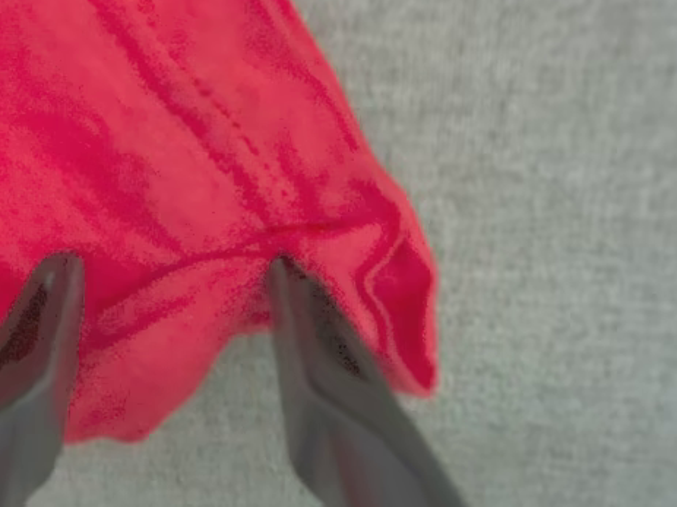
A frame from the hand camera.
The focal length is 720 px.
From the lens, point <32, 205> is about ninety-nine millimetres away.
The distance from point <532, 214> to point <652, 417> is forty millimetres.
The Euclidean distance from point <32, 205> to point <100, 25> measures twenty-nine millimetres.
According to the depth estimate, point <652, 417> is one hundred twenty-eight millimetres from the camera.
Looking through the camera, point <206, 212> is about one hundred five millimetres away.
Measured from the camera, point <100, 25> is eighty-nine millimetres away.
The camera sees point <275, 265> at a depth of one hundred eight millimetres.
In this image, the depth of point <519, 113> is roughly one hundred seven millimetres.
